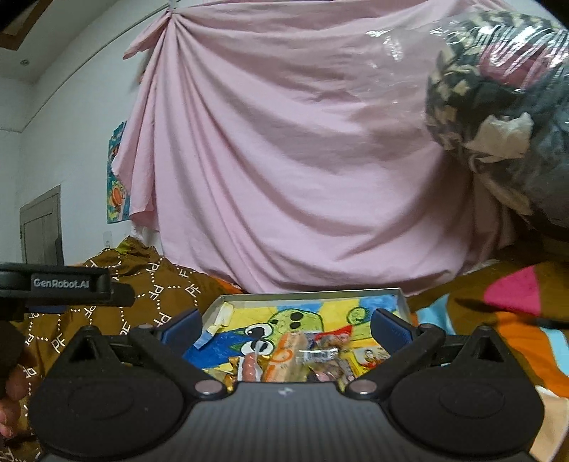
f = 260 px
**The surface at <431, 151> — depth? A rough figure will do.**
0.47 m

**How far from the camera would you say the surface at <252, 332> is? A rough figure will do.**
0.45 m

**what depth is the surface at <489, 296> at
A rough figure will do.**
0.28 m

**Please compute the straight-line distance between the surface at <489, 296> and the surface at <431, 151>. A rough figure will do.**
0.33 m

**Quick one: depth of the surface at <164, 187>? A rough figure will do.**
0.62 m

